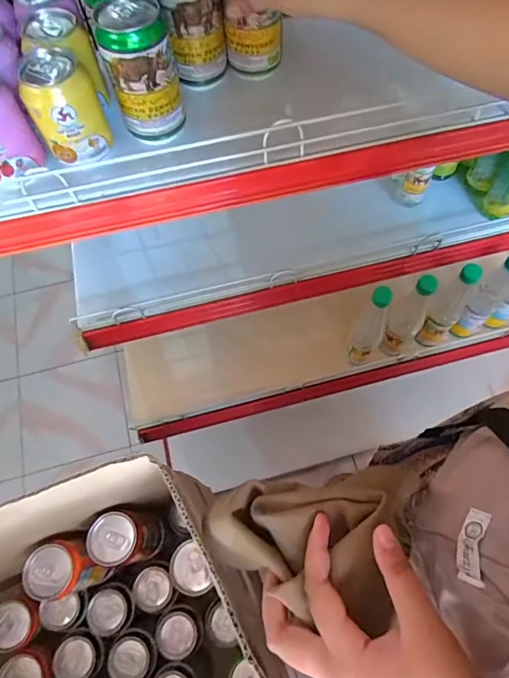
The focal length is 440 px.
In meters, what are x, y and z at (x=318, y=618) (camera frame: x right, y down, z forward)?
(0.040, 0.174, 0.277)

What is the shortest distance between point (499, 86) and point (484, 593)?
0.376 metres

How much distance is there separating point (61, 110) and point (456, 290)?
651 millimetres

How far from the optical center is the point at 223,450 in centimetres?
113.9

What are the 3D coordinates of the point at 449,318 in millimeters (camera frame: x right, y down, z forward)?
(355, -37, 790)

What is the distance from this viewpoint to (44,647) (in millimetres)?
601

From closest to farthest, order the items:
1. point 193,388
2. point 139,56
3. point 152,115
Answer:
point 139,56 < point 152,115 < point 193,388

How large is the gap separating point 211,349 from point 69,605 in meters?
0.476

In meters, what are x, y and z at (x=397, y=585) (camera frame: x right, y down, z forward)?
(0.087, 0.151, 0.270)

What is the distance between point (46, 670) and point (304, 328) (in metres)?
0.680

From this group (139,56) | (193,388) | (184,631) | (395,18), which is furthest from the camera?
(193,388)

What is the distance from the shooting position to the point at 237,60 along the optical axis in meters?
0.495

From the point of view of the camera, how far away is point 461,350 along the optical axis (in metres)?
0.895

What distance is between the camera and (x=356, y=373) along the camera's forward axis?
0.873 m

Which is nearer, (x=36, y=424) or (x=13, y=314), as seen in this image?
(x=36, y=424)

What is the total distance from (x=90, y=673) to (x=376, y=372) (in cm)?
66.0

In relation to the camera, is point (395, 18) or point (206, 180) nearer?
point (395, 18)

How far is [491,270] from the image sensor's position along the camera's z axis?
745mm

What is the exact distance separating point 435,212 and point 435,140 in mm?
294

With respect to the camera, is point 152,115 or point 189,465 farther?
point 189,465

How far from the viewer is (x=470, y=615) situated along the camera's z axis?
30.1 centimetres

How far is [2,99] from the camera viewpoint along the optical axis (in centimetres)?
40.3

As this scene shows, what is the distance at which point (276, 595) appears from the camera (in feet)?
0.987
